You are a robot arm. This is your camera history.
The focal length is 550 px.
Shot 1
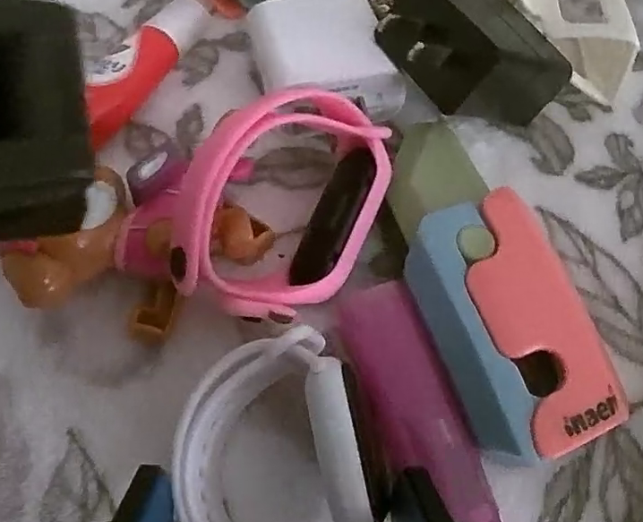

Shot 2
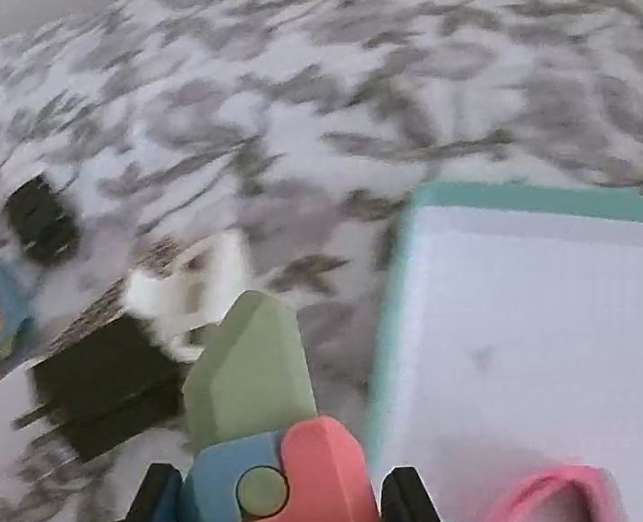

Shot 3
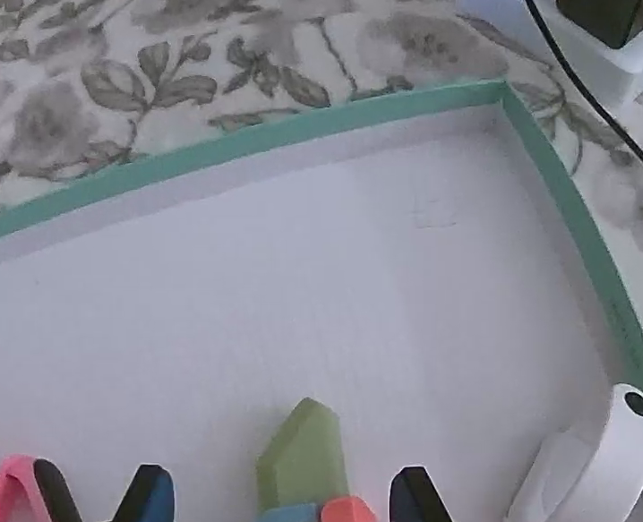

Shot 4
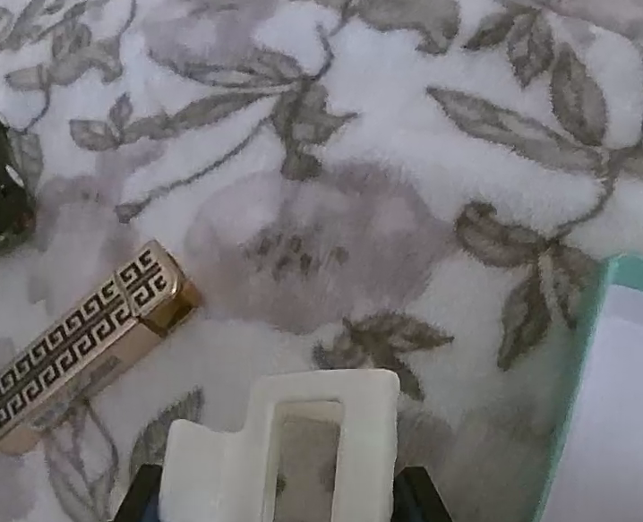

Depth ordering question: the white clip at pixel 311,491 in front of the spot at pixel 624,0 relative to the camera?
yes
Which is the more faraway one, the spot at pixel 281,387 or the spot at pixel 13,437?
the spot at pixel 13,437
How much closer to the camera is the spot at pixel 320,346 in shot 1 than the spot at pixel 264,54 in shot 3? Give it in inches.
5.5 inches
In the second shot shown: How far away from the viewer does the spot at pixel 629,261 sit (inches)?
8.5 inches
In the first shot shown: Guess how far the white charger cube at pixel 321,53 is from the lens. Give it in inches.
6.2 inches
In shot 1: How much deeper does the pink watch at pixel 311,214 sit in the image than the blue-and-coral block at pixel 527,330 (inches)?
1.0 inches
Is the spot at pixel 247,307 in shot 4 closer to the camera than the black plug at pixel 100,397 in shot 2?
yes
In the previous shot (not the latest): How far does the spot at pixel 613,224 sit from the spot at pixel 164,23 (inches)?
10.6 inches
